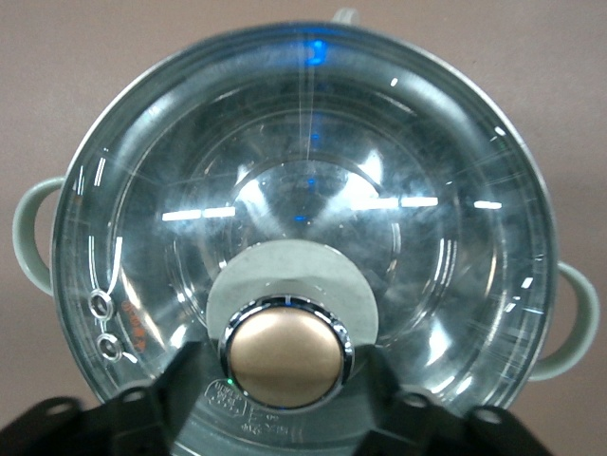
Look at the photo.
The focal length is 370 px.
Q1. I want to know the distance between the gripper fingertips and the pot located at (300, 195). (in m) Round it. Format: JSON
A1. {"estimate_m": 0.08}

